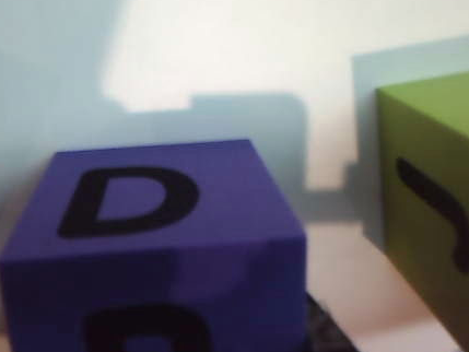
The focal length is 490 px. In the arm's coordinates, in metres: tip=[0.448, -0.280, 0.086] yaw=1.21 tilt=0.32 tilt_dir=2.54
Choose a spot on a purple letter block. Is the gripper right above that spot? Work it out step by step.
Purple letter block: pixel (148, 226)
Where the gripper would land: (140, 306)
Offset right in the image ≈ 0.001 m
Offset up in the image ≈ 0.018 m
Image right, in the arm's axes = (cos(yaw), sin(yaw)) = (cos(1.21), sin(1.21)) = (0.353, 0.936)
Image up, in the arm's axes = (-sin(yaw), cos(yaw)) = (-0.936, 0.353)
Move = offset right × image right + offset up × image up = 0.001 × (0.353, 0.936) + 0.018 × (-0.936, 0.353) = (-0.016, 0.007) m
Goal = tip + move = (0.448, -0.280) + (-0.016, 0.007) = (0.432, -0.273) m
Length of the move = √((-0.016)² + 0.007²) = 0.017 m
Lined up (within 0.02 m)? 0.017 < 0.02, so yes
